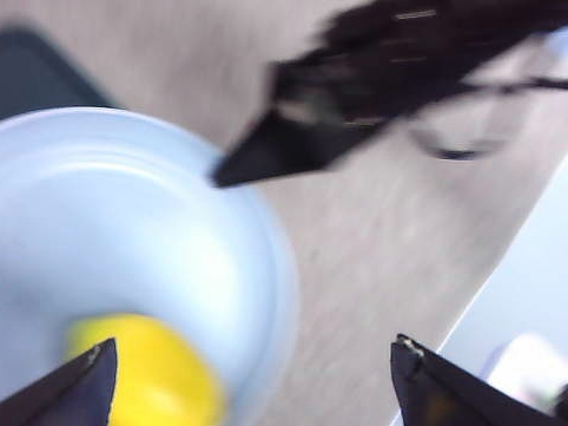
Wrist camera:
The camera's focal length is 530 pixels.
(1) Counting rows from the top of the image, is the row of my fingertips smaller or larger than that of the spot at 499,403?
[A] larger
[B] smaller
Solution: B
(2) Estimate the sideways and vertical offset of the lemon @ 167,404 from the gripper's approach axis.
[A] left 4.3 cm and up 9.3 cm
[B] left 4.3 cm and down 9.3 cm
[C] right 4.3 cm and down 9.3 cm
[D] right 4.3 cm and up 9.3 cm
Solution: B
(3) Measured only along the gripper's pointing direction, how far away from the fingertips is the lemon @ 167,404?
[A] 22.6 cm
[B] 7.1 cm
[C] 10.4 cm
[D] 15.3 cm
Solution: C
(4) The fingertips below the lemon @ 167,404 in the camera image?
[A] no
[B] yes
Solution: A
